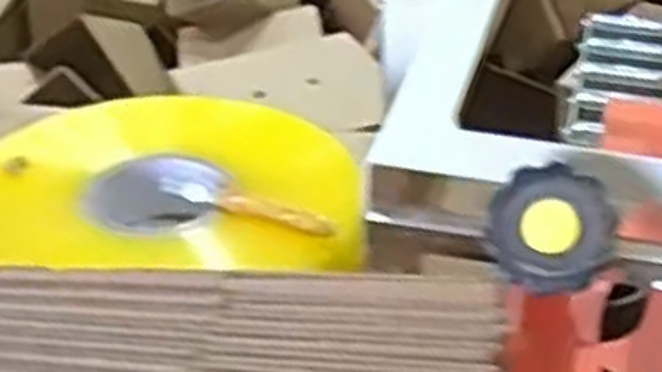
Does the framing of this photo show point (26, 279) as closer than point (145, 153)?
Yes

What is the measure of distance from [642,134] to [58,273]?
74.9 cm

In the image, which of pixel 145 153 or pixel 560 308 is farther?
pixel 145 153

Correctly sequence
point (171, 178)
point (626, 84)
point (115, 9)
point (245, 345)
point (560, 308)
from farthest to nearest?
1. point (115, 9)
2. point (626, 84)
3. point (171, 178)
4. point (560, 308)
5. point (245, 345)

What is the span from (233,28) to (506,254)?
1.930 m

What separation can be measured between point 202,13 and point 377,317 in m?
1.904

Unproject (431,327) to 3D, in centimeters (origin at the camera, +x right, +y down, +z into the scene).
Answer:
(5.0, 7.1, 56.6)

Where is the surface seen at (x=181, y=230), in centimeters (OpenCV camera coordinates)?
(-9.3, 2.8, 73.0)

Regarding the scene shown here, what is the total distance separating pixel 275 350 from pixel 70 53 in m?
1.746

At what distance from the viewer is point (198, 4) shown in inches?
95.06

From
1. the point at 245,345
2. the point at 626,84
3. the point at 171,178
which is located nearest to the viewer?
the point at 245,345

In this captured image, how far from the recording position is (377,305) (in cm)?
58.3

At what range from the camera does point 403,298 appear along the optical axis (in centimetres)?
58.5

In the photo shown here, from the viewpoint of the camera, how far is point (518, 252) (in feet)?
1.870

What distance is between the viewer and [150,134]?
764 millimetres

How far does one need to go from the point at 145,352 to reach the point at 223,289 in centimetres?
5.6

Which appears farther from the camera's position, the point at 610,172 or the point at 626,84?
the point at 626,84

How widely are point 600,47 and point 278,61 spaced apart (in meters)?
0.463

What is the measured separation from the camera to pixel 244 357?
55.7 centimetres

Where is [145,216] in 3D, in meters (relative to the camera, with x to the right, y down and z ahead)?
(-0.117, 0.020, 0.741)

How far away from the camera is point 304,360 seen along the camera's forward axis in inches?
21.79

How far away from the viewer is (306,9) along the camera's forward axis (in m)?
2.463

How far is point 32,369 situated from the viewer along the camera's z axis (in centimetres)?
55.5
